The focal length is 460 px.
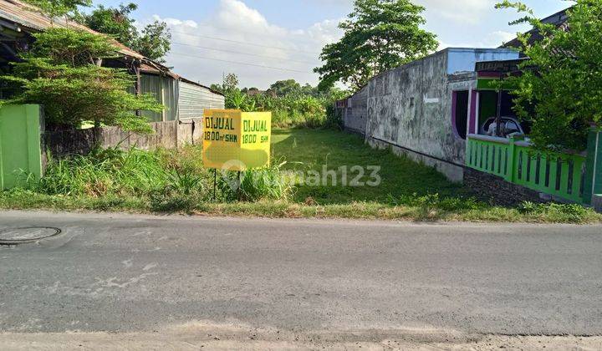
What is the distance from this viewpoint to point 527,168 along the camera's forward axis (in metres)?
9.01

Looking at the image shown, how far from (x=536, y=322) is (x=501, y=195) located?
22.2 ft

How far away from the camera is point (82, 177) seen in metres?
8.86

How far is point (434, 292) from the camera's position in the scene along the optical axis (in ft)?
14.0

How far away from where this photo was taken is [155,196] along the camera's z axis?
8.24m

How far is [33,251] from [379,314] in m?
3.99

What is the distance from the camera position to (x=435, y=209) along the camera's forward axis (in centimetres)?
757

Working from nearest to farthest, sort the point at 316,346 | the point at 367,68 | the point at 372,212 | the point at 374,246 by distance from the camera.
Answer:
the point at 316,346
the point at 374,246
the point at 372,212
the point at 367,68

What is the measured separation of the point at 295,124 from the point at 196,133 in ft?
64.9

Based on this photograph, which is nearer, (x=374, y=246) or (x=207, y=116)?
(x=374, y=246)

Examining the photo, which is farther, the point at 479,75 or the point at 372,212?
the point at 479,75

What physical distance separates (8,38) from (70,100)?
238 cm

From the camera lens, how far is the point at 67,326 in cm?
356

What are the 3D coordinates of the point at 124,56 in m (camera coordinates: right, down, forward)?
(-4.91, -3.33, 12.88)

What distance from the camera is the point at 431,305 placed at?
13.1 feet

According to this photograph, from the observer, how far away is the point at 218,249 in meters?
5.49

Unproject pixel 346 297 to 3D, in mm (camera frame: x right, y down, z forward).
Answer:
(410, 1095, 4152)

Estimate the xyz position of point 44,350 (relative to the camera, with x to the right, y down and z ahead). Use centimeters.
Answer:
(-181, 124, 325)

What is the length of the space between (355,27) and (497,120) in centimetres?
2494

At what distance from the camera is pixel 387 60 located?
3288cm

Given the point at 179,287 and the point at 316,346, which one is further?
the point at 179,287

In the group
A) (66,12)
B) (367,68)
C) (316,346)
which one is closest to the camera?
(316,346)

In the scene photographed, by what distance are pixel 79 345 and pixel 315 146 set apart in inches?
826
